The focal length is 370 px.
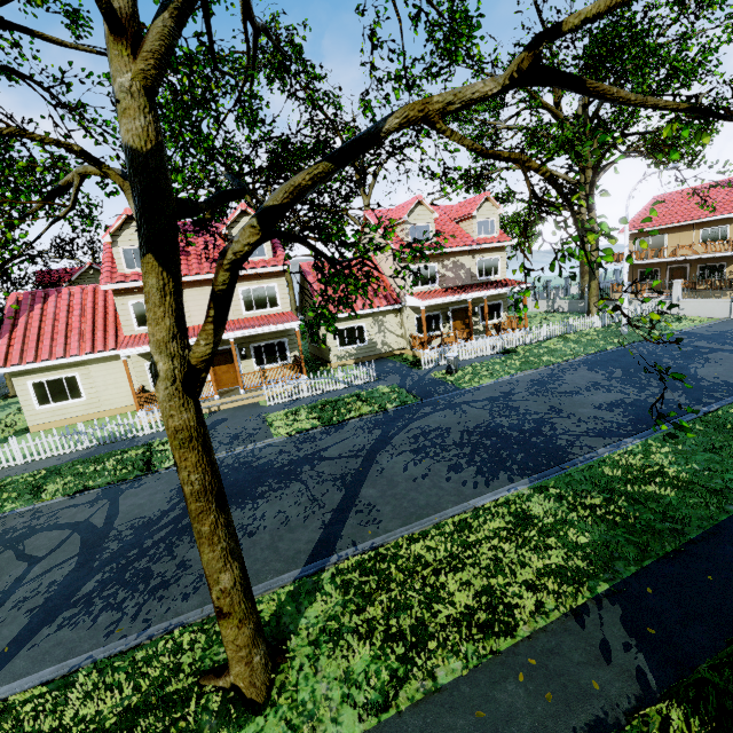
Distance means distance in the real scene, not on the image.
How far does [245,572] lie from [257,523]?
4173 millimetres

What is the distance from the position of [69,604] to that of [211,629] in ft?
10.5

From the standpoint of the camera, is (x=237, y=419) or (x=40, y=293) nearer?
(x=237, y=419)

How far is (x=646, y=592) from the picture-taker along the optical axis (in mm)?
5422

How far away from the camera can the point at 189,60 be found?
18.5 feet

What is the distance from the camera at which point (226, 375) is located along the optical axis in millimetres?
19516

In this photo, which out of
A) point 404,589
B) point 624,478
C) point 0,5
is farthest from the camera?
point 0,5

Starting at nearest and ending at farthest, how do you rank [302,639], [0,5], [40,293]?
1. [302,639]
2. [0,5]
3. [40,293]

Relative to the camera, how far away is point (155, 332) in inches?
142

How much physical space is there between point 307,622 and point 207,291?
54.2 ft

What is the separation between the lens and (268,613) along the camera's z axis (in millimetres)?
6074

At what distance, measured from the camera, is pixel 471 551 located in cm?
670

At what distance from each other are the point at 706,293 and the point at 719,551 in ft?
114

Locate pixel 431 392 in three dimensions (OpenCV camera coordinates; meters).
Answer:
(2.87, 1.14, 16.28)

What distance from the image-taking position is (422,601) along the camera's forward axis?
579 cm

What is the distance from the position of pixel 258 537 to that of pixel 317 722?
13.5ft

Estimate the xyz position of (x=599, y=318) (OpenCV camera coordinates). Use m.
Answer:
(17.19, -3.51, 27.03)

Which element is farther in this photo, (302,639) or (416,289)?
(416,289)

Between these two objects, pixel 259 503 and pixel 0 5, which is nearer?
pixel 259 503

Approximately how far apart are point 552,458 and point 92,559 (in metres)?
11.2

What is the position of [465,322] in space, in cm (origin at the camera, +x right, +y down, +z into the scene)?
(669, -298, 2477)

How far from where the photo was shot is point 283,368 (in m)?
18.7

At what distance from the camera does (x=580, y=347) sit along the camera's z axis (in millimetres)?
19969
